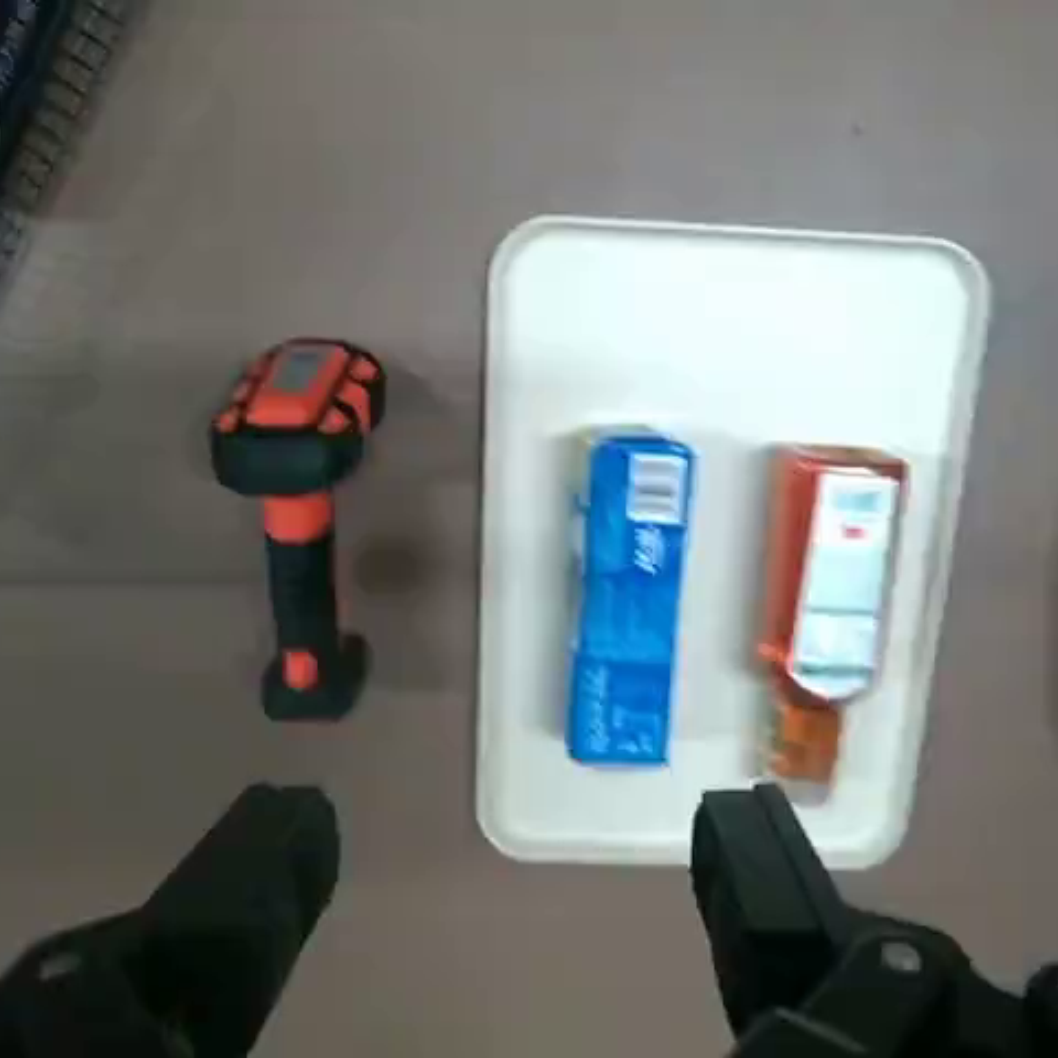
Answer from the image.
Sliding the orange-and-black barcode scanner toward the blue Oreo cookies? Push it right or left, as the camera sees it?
right
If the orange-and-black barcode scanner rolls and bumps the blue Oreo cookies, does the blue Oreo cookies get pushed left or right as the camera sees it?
right
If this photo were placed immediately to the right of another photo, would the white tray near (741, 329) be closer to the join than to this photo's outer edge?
no
